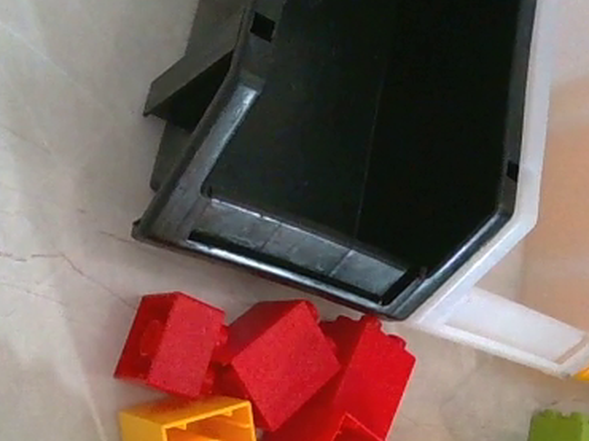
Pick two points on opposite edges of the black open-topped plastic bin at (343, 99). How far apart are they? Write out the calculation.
True size ≈ 13.2 cm
Edges: (168, 68), (523, 108)
Size in pixels = √((523 - 168)² + (108 - 68)²) = 357 px
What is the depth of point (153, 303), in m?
0.22
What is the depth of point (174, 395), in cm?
22.1
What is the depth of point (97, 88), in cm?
22.6
